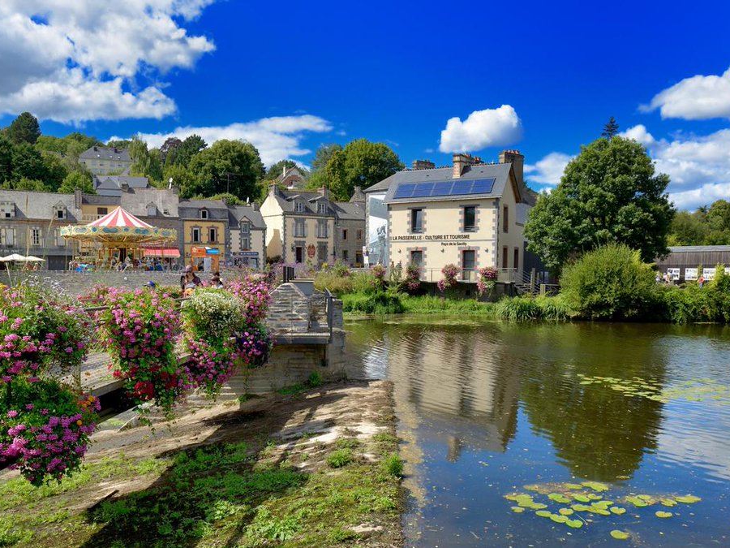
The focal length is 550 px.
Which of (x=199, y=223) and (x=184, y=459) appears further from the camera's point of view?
(x=199, y=223)

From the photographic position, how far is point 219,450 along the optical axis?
29.6 ft

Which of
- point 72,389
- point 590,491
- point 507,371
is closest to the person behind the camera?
point 72,389

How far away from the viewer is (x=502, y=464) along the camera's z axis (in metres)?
8.77

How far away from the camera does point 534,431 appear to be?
35.1ft

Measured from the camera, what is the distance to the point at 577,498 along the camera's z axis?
24.5ft

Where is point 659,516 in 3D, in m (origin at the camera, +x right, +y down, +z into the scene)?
(3.69, 3.05, 7.02)

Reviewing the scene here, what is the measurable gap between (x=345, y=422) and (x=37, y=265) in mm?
26589

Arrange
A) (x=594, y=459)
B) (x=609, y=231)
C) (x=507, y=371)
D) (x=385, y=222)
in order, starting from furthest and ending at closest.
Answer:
(x=385, y=222) → (x=609, y=231) → (x=507, y=371) → (x=594, y=459)

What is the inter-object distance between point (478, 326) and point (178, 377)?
65.6ft

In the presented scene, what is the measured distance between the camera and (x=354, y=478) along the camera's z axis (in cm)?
739

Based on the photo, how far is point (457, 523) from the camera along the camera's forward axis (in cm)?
658

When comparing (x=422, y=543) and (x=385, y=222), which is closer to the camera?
(x=422, y=543)

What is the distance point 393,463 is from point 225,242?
39.5 metres

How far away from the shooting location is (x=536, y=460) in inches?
356

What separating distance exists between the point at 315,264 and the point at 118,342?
38347mm

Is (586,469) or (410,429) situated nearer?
(586,469)

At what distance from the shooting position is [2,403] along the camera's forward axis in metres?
5.38

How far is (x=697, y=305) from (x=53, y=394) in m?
30.8

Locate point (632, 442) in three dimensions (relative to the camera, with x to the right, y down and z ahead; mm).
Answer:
(4838, 3042, 10119)

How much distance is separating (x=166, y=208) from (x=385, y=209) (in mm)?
17681

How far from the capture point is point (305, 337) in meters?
12.7

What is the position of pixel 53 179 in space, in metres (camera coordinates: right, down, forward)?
(-36.93, -11.24, 64.68)
